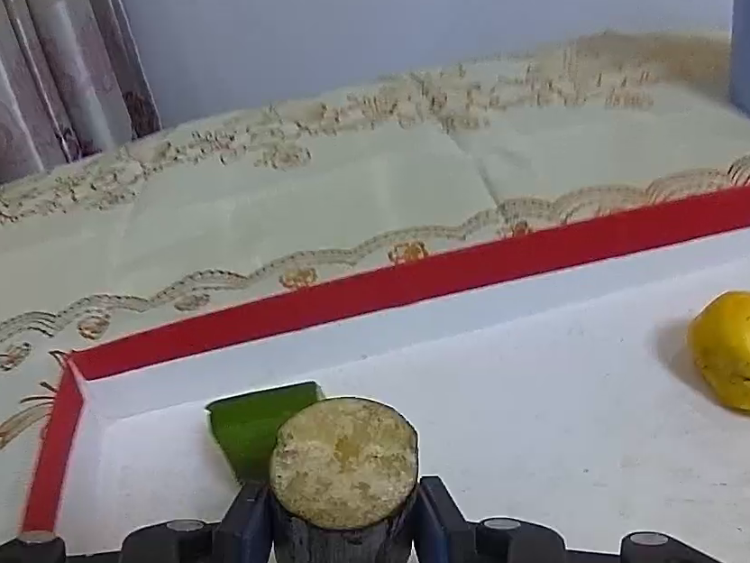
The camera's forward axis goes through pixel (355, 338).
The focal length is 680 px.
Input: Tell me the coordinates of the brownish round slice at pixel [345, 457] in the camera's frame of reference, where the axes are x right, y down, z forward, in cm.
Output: (0.1, 2.6, 13.7)
